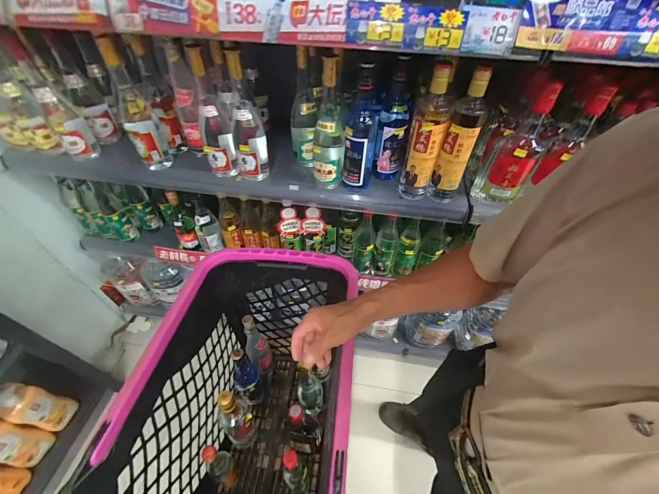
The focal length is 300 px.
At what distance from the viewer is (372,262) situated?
0.894 metres

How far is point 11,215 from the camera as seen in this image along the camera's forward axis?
33.68 inches

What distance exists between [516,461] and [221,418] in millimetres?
692

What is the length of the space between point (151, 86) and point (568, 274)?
2.931 feet

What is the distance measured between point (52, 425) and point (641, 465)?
135.4 centimetres

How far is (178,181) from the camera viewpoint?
758 mm

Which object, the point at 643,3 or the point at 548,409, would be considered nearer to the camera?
the point at 548,409

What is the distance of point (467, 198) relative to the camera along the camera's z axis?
67.4cm

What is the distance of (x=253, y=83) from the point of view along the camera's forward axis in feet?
2.675

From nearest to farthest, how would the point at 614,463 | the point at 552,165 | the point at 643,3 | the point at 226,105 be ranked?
the point at 614,463 < the point at 643,3 < the point at 552,165 < the point at 226,105

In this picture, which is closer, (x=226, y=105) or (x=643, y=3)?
(x=643, y=3)

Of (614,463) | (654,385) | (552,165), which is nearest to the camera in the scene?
(654,385)

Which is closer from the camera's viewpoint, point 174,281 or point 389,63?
point 389,63

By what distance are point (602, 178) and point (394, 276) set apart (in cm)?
71.6

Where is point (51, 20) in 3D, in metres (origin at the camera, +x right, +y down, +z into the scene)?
(-0.462, -0.375, 0.495)

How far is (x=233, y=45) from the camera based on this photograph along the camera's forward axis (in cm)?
50.9

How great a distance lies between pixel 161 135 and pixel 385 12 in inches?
23.18

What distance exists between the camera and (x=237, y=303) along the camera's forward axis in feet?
2.759

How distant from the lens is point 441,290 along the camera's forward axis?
429 millimetres

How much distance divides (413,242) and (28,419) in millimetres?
1217

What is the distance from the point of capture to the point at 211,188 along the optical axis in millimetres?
756

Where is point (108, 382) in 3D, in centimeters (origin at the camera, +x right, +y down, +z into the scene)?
(-76.2, 46.5, 102.7)

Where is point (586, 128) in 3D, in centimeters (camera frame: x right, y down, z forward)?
(47.3, -21.8, 54.8)
